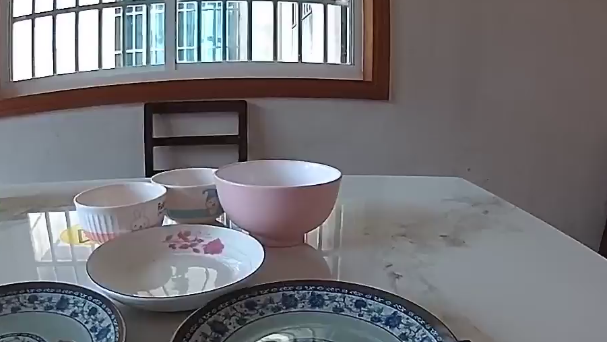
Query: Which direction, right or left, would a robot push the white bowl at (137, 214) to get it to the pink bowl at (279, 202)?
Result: Right.
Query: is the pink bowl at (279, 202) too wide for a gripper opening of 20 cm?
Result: Nope.
